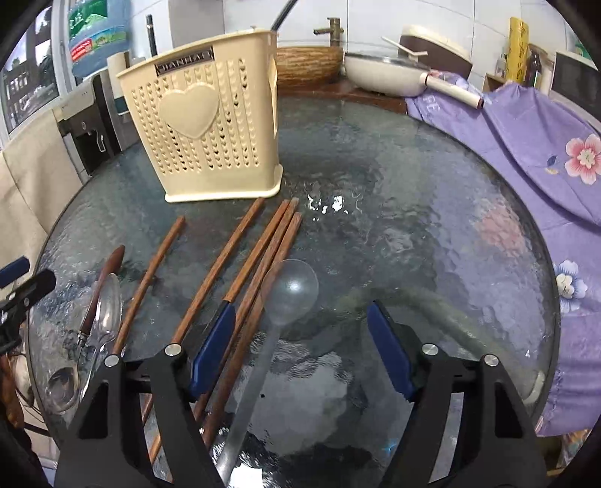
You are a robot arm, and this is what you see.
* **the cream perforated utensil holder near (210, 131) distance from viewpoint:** 17.1 centimeters
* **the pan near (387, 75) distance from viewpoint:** 48.7 centimeters
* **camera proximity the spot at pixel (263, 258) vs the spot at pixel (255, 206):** The spot at pixel (263, 258)
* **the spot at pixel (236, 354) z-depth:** 12.2 centimeters
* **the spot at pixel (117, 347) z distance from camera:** 11.6 centimeters
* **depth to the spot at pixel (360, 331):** 13.5 centimeters
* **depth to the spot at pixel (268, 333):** 13.6 centimeters
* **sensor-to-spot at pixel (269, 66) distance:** 13.8 centimeters
